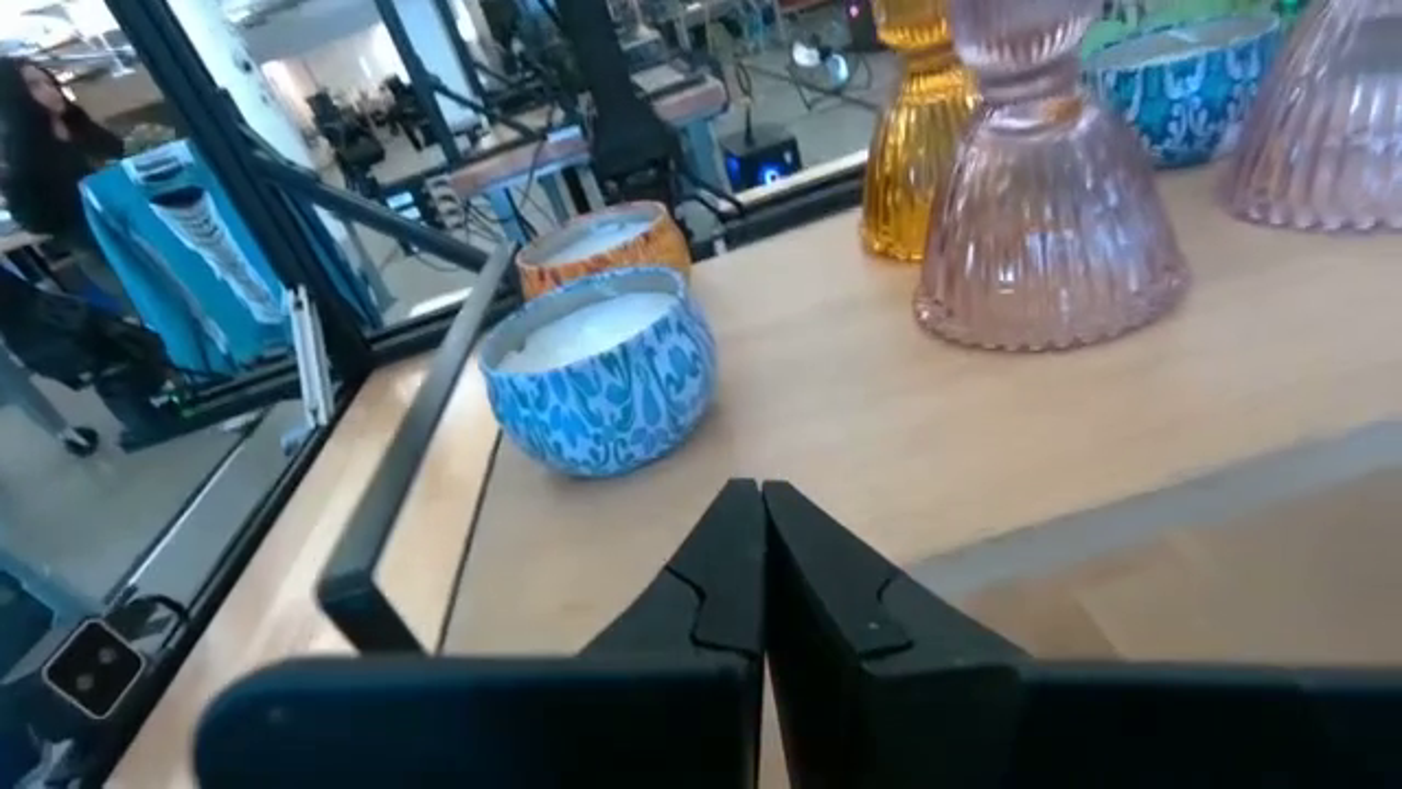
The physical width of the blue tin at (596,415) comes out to 57mm.
